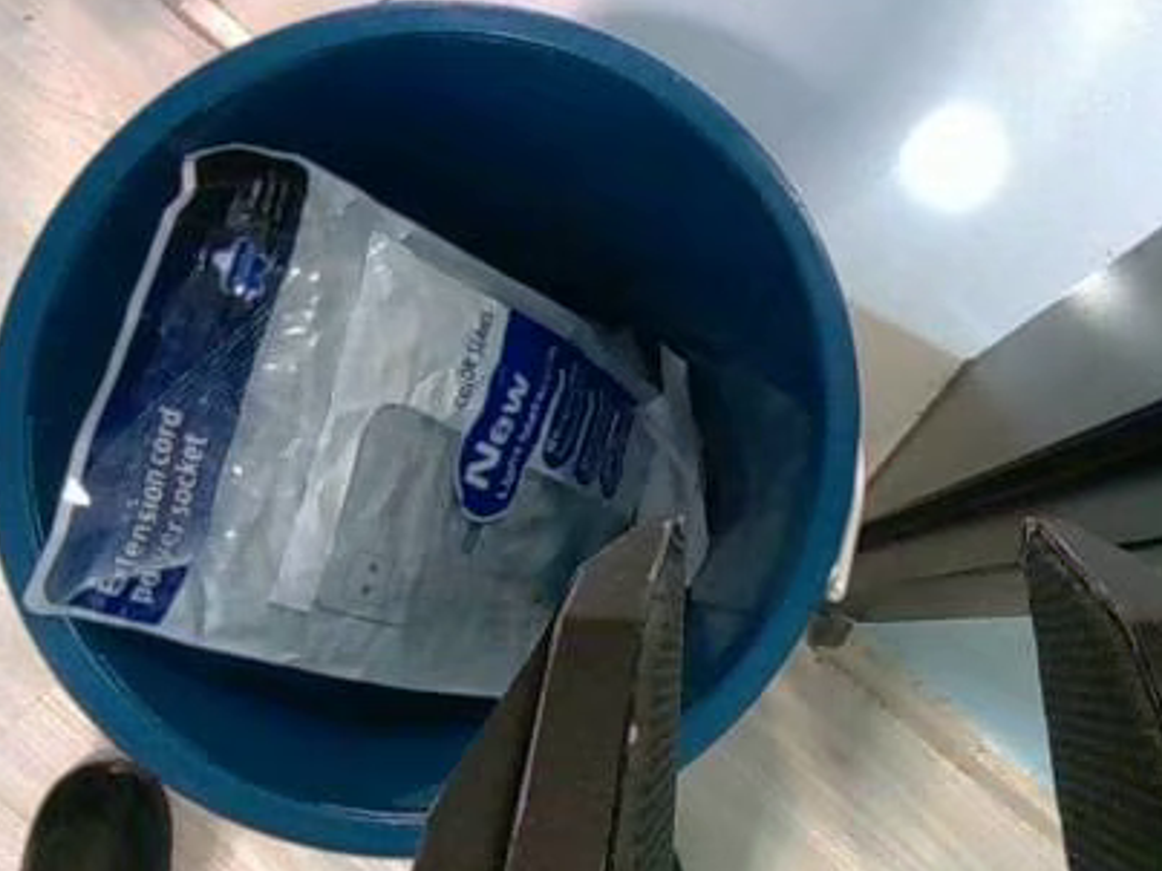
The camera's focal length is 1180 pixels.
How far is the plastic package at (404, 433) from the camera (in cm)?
48.4
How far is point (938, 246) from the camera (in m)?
0.756
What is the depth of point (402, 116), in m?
0.477
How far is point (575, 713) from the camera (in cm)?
8.2
